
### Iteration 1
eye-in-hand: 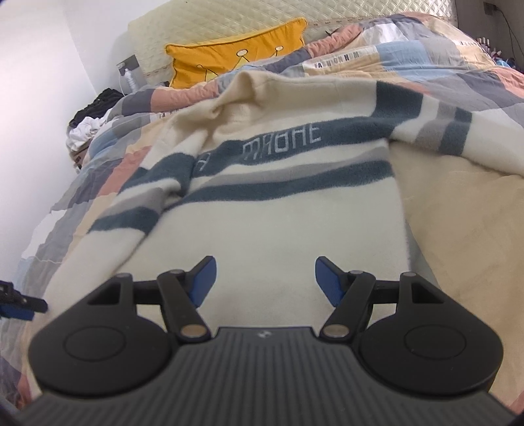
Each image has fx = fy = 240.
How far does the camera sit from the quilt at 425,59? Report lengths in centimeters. 52.4 cm

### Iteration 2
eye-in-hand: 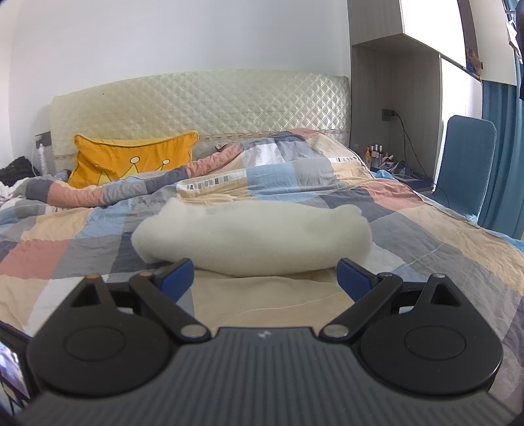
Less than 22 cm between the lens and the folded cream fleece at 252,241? No
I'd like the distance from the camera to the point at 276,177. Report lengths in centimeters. 82.8 cm
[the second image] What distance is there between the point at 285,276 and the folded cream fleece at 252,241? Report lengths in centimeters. 8.3 cm
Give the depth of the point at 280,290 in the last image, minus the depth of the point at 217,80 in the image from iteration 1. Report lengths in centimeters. -35.9 cm
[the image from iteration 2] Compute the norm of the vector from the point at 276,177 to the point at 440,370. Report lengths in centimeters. 80.4 cm
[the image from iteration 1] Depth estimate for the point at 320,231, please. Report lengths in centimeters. 22.0 cm
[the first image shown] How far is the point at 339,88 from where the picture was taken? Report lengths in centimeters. 40.9 cm
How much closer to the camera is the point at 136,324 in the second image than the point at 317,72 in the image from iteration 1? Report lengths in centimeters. 58.8 cm
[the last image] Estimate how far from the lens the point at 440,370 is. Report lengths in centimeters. 3.3 cm
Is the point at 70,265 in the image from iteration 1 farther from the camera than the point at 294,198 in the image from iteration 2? No
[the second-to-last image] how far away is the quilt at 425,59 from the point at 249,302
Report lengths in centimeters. 79.7 cm
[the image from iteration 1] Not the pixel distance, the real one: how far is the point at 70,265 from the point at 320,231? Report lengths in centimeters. 34.4 cm
